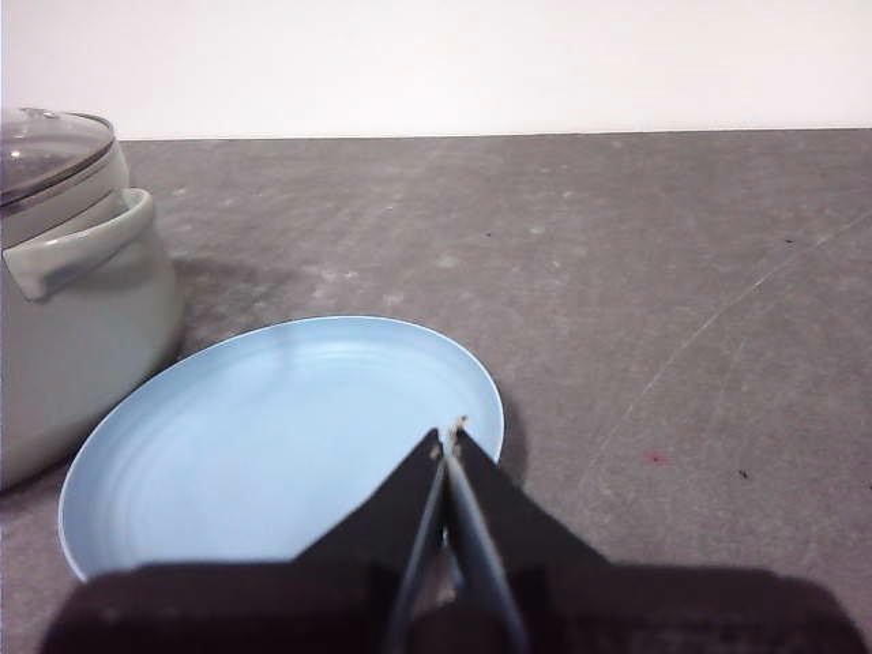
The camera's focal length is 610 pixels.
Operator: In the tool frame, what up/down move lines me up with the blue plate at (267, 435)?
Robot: Down 99 mm.
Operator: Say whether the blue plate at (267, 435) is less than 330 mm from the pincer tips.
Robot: Yes.
